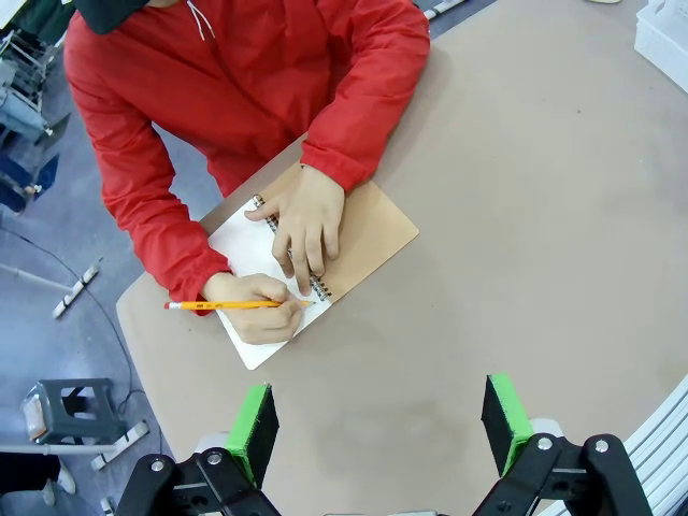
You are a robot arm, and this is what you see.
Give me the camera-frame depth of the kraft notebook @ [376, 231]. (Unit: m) Around 0.485 m
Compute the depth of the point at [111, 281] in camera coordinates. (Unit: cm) Around 180.8 cm
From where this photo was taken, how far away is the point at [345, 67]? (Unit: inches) Around 23.9 in
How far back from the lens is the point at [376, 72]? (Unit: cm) Around 46.9 cm
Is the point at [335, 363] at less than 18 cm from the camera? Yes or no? No
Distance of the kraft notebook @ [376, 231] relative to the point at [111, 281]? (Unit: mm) Around 1835 mm
